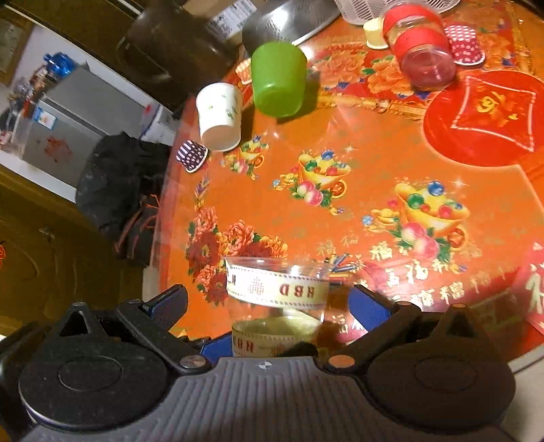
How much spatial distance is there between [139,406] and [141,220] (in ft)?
3.36

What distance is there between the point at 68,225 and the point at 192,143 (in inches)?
61.00

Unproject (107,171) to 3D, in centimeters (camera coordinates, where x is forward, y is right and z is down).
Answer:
(95.9, -72.4, -25.0)

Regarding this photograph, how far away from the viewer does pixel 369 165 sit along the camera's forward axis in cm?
19.3

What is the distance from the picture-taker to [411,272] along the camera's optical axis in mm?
145

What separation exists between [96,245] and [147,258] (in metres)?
0.84

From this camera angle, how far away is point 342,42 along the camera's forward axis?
0.28m

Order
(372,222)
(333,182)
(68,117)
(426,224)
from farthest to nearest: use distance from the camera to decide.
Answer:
(68,117) → (333,182) → (372,222) → (426,224)

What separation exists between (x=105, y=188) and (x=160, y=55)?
76.6 centimetres

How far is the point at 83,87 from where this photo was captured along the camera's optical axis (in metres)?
1.06

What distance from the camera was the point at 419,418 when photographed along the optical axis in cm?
3.2

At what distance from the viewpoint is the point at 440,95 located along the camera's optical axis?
0.550 feet

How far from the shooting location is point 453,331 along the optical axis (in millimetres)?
64

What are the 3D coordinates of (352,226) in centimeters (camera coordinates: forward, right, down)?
(18.4, 6.4, -0.1)

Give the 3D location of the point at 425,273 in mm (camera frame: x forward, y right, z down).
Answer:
(138, 102, 30)

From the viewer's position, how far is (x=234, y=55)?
0.48 metres

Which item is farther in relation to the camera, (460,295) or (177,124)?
(177,124)

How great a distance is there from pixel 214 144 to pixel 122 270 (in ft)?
5.49

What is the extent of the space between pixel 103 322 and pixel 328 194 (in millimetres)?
185

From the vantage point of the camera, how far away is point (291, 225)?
0.725 ft

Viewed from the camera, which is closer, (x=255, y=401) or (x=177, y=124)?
(x=255, y=401)

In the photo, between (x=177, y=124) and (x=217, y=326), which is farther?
(x=177, y=124)

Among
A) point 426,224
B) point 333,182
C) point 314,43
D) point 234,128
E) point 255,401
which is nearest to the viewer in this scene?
point 255,401
